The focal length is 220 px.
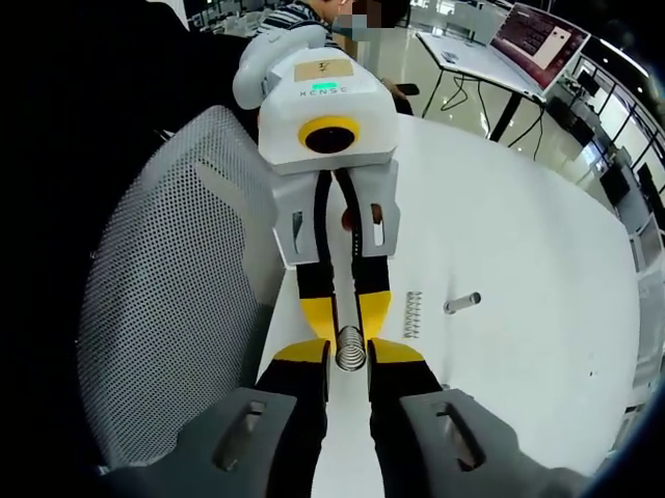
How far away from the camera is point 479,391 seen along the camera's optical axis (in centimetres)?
17.5

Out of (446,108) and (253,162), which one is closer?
(253,162)

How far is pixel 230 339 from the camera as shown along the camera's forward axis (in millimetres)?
201

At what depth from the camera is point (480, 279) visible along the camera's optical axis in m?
0.23

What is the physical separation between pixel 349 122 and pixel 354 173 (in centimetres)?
5.5

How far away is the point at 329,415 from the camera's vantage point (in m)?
0.18

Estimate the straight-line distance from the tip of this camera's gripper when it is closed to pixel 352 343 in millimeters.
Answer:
9

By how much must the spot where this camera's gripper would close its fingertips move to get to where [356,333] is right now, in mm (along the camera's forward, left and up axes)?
(3, -6, 8)

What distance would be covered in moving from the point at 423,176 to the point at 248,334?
0.32 meters

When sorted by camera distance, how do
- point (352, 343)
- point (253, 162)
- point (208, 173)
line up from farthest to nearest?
1. point (253, 162)
2. point (208, 173)
3. point (352, 343)

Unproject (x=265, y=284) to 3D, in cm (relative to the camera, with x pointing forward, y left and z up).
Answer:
(24.9, 9.0, -4.6)

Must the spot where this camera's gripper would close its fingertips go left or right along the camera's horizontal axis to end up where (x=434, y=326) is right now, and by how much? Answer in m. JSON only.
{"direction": "right", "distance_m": 0.099}

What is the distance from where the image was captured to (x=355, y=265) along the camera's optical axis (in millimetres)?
134

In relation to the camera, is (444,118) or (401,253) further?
(444,118)

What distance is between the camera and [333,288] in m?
0.14

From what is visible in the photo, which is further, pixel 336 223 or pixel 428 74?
pixel 428 74

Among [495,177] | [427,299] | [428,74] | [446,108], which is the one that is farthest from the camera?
[428,74]

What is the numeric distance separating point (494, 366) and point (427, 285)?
0.14 m

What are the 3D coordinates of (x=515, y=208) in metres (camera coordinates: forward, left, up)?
(0.283, -0.297, 0.065)

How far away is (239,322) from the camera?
8.42 inches

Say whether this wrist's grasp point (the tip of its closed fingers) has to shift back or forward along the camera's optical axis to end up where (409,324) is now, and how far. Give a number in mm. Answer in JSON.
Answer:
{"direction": "forward", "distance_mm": 92}

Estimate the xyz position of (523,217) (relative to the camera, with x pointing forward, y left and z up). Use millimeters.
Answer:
(275, -307, 49)

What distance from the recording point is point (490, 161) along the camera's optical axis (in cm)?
32.8

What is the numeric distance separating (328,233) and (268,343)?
148 millimetres

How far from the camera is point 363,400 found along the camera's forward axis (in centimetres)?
18.3

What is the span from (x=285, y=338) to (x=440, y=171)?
1.055 ft

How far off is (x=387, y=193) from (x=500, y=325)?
8.93 inches
